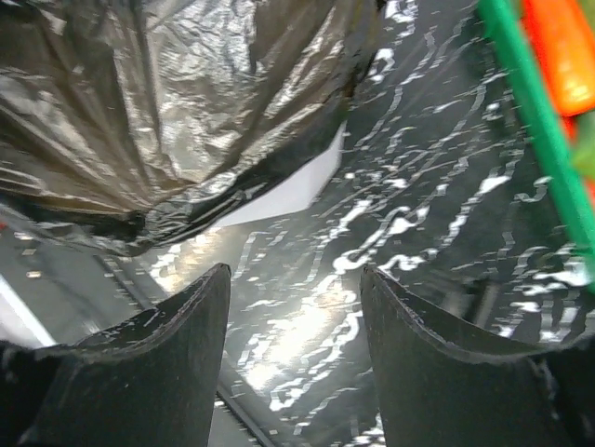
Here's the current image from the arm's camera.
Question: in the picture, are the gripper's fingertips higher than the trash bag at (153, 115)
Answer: No.

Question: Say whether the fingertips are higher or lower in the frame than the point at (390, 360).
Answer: Higher.

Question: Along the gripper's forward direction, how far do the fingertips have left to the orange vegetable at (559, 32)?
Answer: About 10.2 inches.

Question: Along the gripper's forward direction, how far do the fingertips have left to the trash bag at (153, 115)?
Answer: About 2.5 inches.

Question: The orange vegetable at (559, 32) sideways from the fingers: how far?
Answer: 9.2 inches to the right.

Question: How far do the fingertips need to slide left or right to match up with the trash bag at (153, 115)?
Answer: 2.6 inches to the left.

